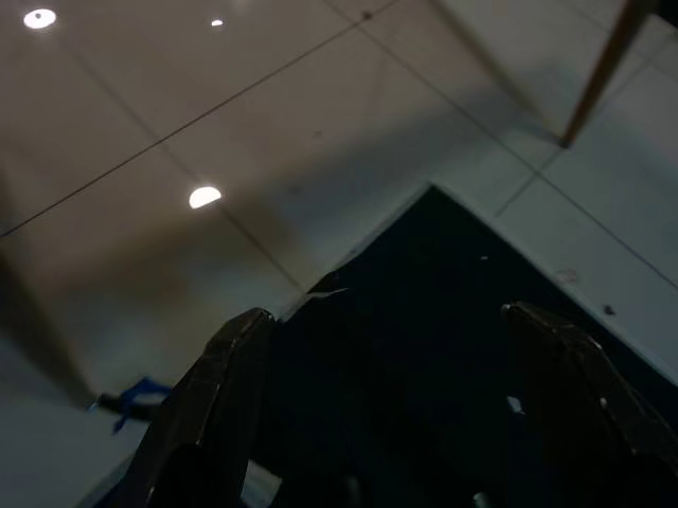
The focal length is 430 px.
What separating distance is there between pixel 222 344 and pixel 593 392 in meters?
0.069

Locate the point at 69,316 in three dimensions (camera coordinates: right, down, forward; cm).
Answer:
(-51.8, 12.1, 81.0)

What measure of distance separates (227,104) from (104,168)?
0.312 m

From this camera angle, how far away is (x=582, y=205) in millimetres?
1020

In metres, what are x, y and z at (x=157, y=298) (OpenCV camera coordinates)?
(-0.356, 0.088, 0.824)

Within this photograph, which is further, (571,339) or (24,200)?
(24,200)

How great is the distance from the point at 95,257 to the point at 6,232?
0.629 feet

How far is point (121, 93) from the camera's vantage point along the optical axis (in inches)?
39.99

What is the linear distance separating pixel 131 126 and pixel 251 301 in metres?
0.514

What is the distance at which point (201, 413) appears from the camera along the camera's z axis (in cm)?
7.1

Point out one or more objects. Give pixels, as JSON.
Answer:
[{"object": "black floor mat", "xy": [424, 318]}]

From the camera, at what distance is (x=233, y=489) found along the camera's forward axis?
0.256 feet

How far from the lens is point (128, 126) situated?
3.234ft

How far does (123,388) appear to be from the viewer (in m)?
0.766

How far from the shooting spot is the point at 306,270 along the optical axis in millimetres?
874

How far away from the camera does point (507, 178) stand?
103.6 centimetres

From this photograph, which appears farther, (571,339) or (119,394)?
(119,394)
